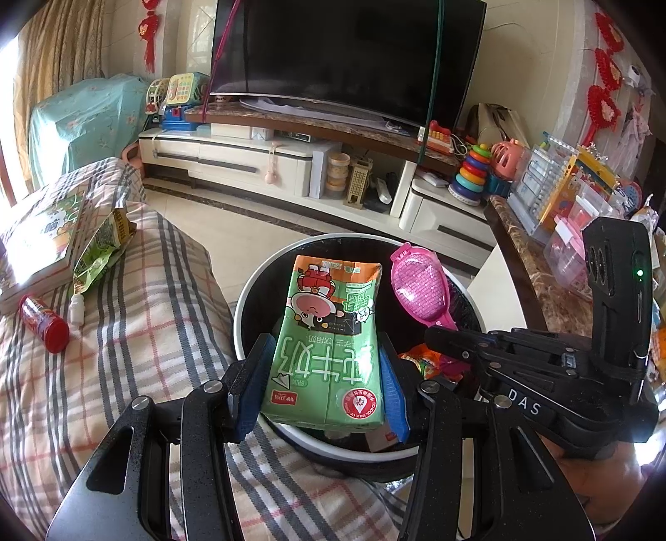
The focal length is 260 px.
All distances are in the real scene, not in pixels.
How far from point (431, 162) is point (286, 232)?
663 millimetres

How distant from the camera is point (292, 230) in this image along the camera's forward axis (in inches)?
43.27

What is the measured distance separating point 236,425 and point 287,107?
1.160 meters

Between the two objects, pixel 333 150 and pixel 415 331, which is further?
pixel 333 150

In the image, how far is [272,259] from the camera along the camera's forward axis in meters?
0.217

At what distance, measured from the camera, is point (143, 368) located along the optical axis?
0.483ft

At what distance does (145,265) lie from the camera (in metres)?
0.214

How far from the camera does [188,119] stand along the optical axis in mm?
1007

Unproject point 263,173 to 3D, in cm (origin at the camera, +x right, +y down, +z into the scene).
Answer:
(-25.4, -44.5, 106.1)

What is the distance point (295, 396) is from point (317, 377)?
1.2cm

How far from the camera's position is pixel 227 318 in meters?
0.238

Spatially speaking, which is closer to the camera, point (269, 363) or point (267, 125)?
point (269, 363)

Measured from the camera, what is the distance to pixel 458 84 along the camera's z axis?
0.689 m

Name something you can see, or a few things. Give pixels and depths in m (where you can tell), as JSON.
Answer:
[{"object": "trash bin", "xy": [250, 300], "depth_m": 0.190}, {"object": "book", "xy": [42, 241]}, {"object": "plaid cover", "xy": [137, 333], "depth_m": 0.163}, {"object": "green milk carton", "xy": [329, 337], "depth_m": 0.110}]

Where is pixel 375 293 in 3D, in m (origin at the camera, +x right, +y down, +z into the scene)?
(0.027, 0.010, 0.123)

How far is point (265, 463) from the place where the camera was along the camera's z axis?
4.69 inches

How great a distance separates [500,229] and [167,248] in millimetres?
701

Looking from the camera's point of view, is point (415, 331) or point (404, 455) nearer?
point (404, 455)
